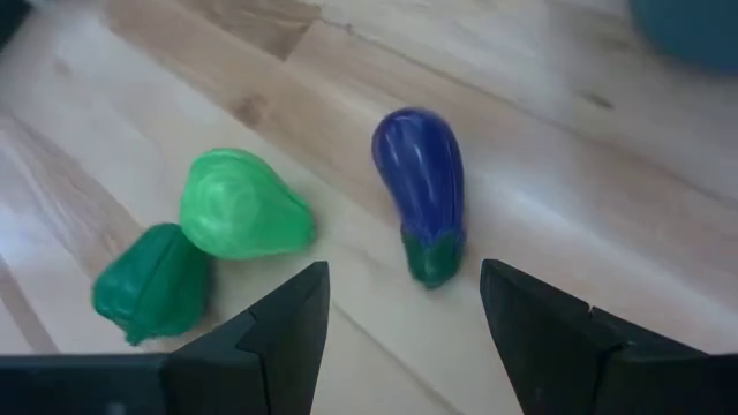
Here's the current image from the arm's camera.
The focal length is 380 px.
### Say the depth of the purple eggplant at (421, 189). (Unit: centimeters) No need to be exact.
around 14 cm

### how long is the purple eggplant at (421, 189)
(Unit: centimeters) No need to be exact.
around 7 cm

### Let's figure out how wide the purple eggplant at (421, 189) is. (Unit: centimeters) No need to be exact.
around 3 cm

